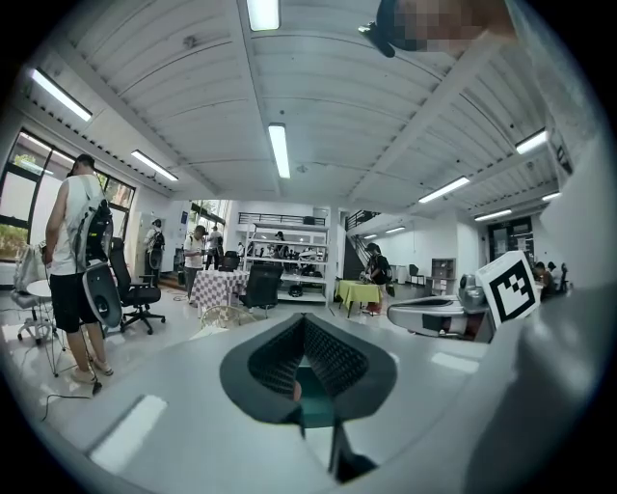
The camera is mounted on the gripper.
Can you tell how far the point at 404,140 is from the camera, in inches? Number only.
61
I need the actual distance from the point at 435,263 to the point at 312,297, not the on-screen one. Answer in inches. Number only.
167
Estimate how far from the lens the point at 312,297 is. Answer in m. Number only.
3.40
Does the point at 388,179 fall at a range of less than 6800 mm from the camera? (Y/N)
Y
